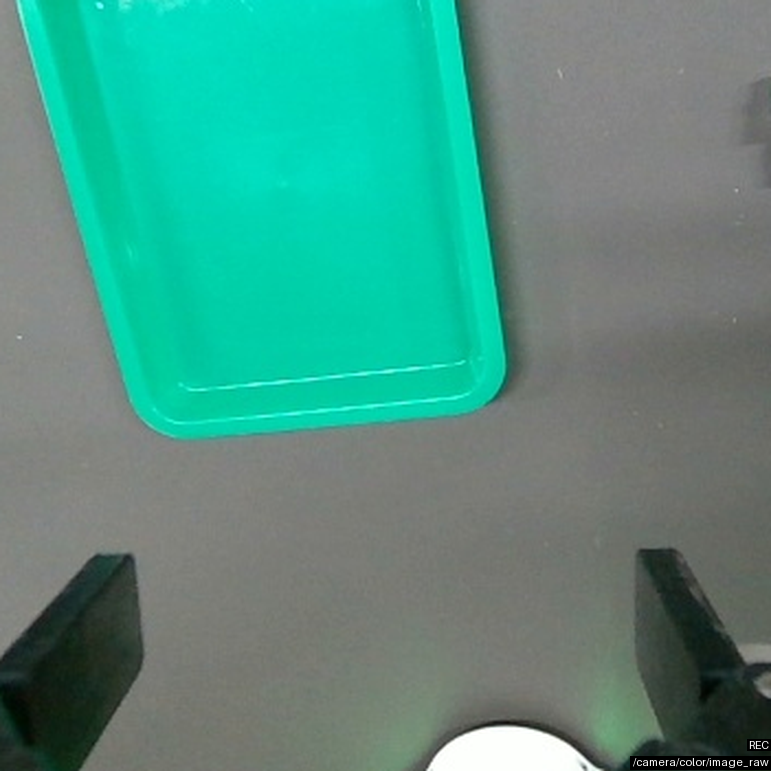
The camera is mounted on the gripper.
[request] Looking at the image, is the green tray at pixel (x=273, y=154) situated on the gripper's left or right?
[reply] left
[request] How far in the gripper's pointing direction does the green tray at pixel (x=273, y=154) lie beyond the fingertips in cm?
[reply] ~39.9 cm
